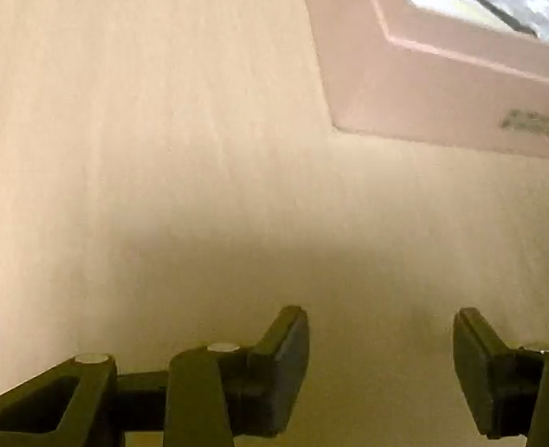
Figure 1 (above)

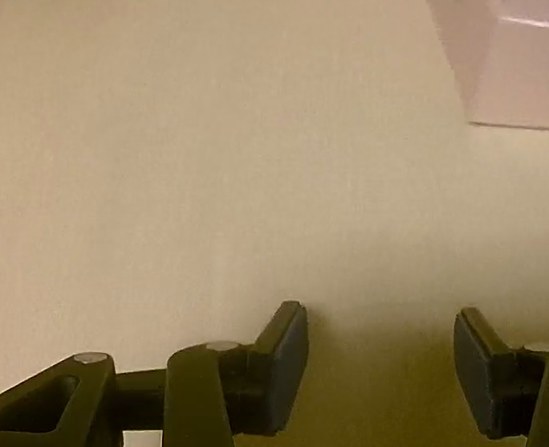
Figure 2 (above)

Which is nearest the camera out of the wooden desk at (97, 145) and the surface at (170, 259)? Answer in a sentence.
The surface at (170, 259) is nearer.
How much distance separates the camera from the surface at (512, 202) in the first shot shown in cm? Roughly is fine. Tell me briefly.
About 26cm.
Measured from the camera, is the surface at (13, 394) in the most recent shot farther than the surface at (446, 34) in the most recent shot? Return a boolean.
False
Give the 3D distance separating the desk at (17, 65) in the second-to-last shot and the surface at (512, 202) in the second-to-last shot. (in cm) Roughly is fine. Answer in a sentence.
I get 22cm.
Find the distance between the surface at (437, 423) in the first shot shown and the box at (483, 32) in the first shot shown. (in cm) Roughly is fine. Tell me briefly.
~15cm
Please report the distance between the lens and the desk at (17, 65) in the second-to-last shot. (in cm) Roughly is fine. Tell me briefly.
22cm, roughly.
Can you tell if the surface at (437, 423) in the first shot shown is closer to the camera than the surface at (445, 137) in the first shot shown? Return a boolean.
True
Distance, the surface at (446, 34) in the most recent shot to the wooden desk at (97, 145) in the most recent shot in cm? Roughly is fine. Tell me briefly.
Around 17cm, point to point.
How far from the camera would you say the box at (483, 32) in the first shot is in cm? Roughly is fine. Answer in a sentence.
Its depth is about 21cm.
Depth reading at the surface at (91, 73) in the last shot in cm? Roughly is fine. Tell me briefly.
Estimated at 26cm.
